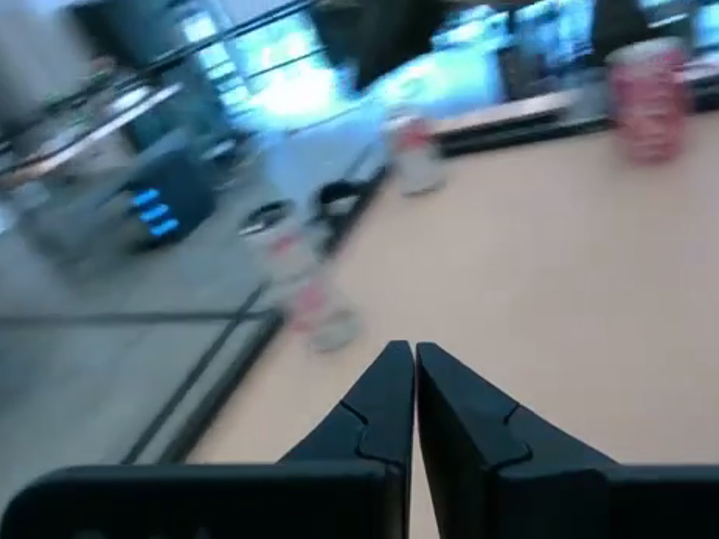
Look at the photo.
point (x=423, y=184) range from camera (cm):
76
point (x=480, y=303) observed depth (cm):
53
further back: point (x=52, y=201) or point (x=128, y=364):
point (x=52, y=201)
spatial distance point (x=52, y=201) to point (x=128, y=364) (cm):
221
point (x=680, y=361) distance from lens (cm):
38
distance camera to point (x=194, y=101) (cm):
445
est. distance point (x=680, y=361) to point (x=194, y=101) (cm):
467
